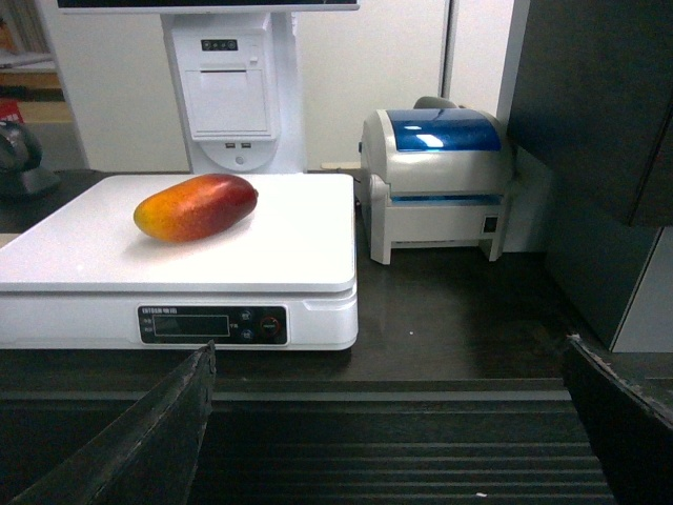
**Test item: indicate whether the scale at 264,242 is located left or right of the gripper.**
Left.

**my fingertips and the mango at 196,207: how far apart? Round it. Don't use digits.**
Thirty-five centimetres.

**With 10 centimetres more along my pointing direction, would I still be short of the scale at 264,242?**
Yep.

